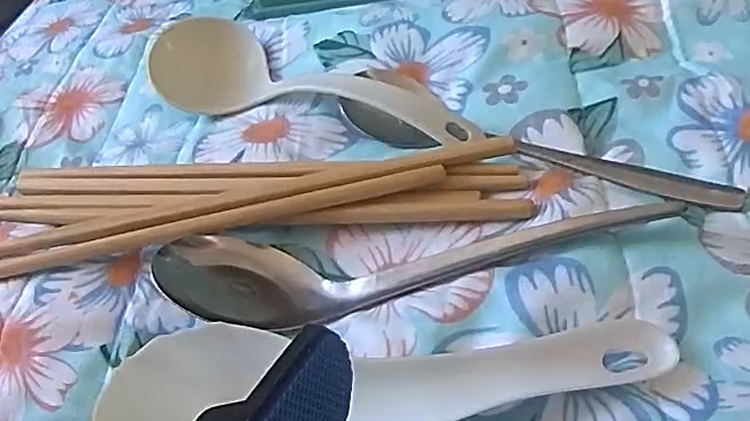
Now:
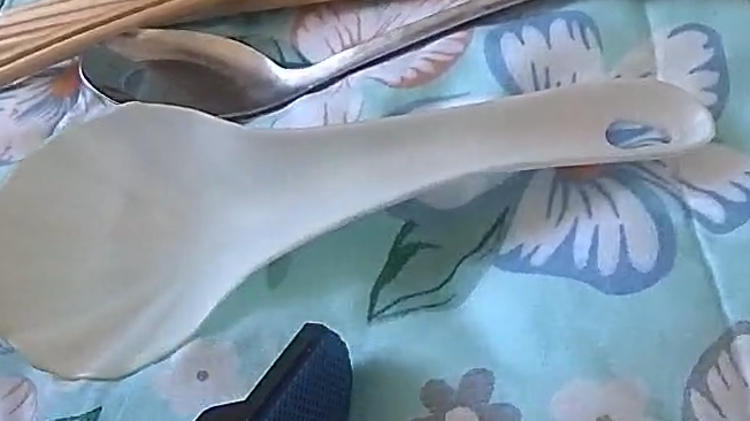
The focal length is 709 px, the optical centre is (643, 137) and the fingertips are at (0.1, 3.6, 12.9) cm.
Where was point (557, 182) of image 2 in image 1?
[569, 397]
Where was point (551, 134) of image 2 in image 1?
[564, 365]
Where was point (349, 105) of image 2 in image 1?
[404, 335]
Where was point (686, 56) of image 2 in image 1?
[655, 294]
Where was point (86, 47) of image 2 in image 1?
[138, 244]
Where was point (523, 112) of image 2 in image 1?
[544, 350]
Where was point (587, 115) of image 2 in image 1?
[588, 350]
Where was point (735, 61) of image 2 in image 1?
[691, 297]
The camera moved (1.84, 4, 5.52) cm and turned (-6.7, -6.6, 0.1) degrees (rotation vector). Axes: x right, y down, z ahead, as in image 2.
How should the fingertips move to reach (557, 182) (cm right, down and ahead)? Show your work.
Match in image 1: (569, 397)
Lens distortion: too large to triangulate
Depth ≈ 13.7 cm
Right of the camera = (x - centre x) × depth / focal length = (557 - 643) × 13.7 / 709 = -1.7 cm
Down from the camera = (y - centre y) × depth / focal length = (182 - 137) × 13.7 / 709 = 0.9 cm
Offset = (right, down, depth) - fingertips = (-1.7, 0.9, 13.7) - (0.1, 3.6, 12.9) = (-1.8, -2.7, 0.8) cm
If I closed now, would that point be between the fingertips? no
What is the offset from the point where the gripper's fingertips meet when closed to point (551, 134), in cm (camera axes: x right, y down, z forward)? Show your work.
Match in image 1: (564, 365)
Lens distortion: too large to triangulate
Depth ≈ 13.6 cm
Right of the camera = (x - centre x) × depth / focal length = (551 - 643) × 13.6 / 709 = -1.8 cm
Down from the camera = (y - centre y) × depth / focal length = (134 - 137) × 13.6 / 709 = -0.1 cm
Offset = (right, down, depth) - fingertips = (-1.8, -0.1, 13.6) - (0.1, 3.6, 12.9) = (-1.9, -3.7, 0.7) cm
If I closed now, would that point be between the fingertips? no
